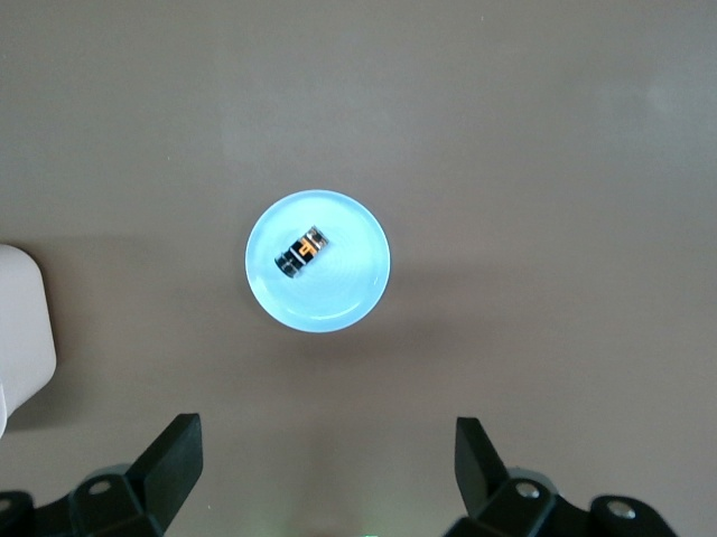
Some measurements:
**Question:** Compared to 30 centimetres, is the plate wider?
**Answer:** no

**Question:** What is the distance between the camera and the plate (centimetres)? Digits only.
**Answer:** 58.5

